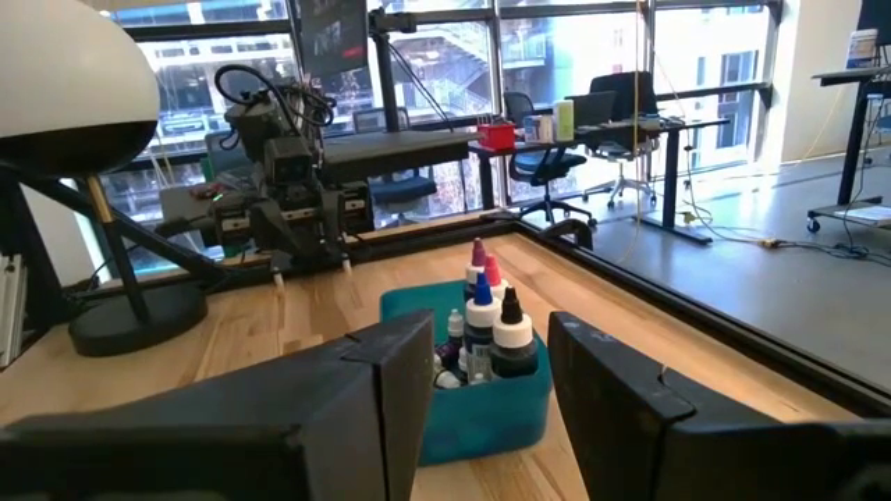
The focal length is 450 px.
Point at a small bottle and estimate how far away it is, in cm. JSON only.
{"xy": [515, 348], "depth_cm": 31.1}
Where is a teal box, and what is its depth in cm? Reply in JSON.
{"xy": [487, 418], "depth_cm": 31.2}
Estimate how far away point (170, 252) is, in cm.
65.6
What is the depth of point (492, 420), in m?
0.313
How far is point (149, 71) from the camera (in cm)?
54.7
